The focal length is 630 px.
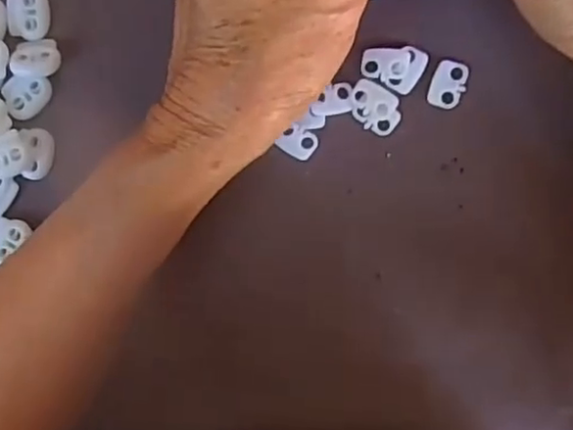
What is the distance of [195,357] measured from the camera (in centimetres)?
26.3

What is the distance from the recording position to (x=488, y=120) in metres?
0.28

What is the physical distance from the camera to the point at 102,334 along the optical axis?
233 millimetres

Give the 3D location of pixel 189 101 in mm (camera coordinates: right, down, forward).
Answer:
(-34, -39, 213)

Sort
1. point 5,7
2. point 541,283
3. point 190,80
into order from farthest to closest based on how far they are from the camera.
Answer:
point 541,283
point 5,7
point 190,80

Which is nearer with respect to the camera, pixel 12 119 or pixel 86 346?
pixel 86 346

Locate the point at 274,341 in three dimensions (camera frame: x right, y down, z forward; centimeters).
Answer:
(-0.7, 5.3, 27.4)

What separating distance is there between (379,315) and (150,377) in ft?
0.33

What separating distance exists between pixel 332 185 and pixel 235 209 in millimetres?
42

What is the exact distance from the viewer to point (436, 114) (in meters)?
0.28

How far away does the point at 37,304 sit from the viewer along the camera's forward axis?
8.76 inches

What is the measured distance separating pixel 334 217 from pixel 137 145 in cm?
9.7

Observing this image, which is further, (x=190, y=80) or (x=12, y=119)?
(x=12, y=119)

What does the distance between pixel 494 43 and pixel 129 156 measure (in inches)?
6.01

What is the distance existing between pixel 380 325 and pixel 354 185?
0.06 m

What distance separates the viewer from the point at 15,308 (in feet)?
0.74

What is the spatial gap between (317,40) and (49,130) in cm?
12.8

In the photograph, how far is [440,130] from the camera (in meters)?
0.28

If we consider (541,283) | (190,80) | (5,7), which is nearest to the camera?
(190,80)

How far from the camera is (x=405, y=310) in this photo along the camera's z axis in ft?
0.94

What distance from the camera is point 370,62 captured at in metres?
0.27

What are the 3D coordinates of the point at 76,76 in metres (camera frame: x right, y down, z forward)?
(-0.093, -0.061, 0.266)

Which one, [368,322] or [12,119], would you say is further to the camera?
[368,322]
